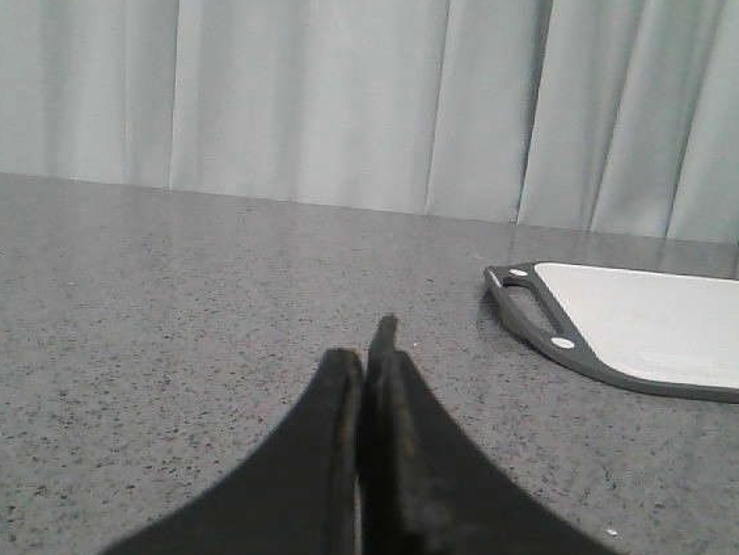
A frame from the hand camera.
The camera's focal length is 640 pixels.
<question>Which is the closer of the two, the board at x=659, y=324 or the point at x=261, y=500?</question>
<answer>the point at x=261, y=500</answer>
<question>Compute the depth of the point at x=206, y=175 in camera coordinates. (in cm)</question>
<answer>78.8 centimetres</answer>
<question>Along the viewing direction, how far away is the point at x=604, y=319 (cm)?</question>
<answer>48.4 centimetres</answer>
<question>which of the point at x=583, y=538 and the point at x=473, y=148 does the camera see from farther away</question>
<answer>the point at x=473, y=148</answer>
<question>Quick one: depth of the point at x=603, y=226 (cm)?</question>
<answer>79.8 centimetres</answer>
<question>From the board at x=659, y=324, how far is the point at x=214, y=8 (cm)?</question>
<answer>57.2 centimetres</answer>
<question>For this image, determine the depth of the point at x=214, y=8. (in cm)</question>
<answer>72.2 centimetres</answer>
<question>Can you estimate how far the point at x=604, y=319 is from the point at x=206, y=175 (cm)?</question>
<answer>50.9 centimetres</answer>
